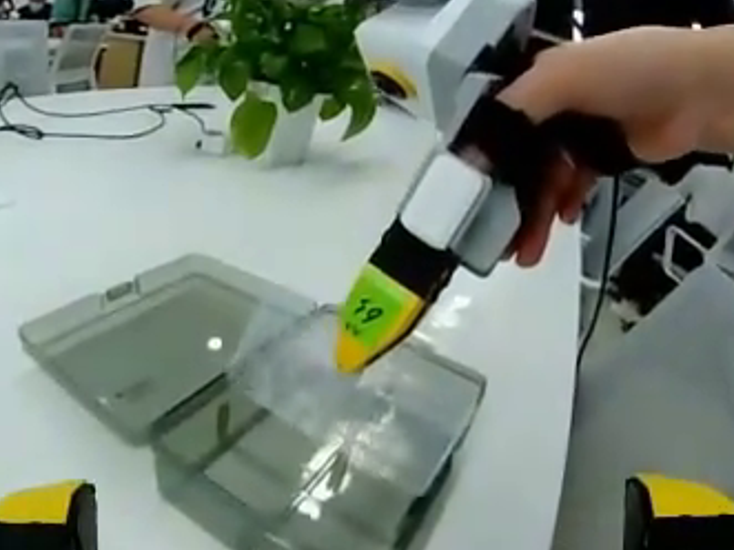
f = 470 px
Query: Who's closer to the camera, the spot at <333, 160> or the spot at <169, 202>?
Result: The spot at <169, 202>
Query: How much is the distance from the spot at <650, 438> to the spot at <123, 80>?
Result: 463.0 cm
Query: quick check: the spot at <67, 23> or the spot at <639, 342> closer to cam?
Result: The spot at <639, 342>
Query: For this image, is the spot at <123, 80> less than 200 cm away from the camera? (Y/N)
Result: N
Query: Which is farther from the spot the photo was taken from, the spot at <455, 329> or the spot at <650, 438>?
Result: The spot at <455, 329>
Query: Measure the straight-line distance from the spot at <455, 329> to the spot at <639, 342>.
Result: 16.6 cm
